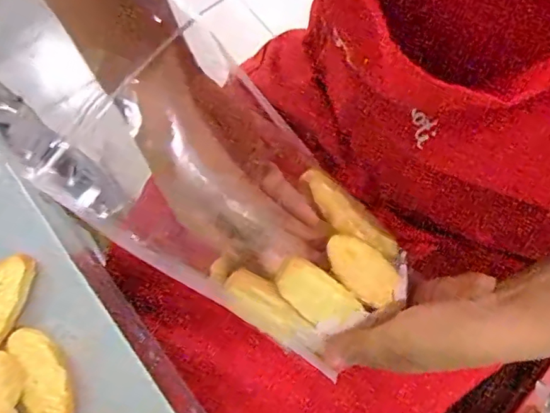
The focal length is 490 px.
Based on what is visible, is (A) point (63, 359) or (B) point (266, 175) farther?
(A) point (63, 359)

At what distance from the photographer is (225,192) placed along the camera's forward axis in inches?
12.84

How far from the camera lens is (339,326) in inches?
13.08

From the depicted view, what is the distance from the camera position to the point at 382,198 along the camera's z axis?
0.40 metres

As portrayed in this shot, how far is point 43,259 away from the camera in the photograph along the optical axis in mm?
427

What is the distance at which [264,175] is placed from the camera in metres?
0.33

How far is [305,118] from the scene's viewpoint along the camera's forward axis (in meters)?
0.45

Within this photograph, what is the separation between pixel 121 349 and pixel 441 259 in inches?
10.42

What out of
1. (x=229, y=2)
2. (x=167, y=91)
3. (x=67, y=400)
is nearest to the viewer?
(x=167, y=91)

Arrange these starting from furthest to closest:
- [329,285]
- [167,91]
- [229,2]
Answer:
[229,2], [329,285], [167,91]

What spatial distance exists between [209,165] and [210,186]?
1.4 centimetres

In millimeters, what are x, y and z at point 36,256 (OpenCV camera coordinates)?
(-190, 40, 425)

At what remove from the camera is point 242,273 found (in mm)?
311

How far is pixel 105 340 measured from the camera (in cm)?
41.4

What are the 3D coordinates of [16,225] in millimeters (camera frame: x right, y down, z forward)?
(-234, 18, 484)

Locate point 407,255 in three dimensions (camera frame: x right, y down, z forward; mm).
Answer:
(104, 38, 375)

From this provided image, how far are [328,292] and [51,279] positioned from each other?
24.1cm

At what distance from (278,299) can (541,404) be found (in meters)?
0.32

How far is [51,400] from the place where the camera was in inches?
15.37

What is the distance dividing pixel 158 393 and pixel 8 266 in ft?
0.52

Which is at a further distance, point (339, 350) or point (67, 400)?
point (67, 400)

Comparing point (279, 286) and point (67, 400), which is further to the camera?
point (67, 400)

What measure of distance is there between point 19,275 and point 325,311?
0.835 feet
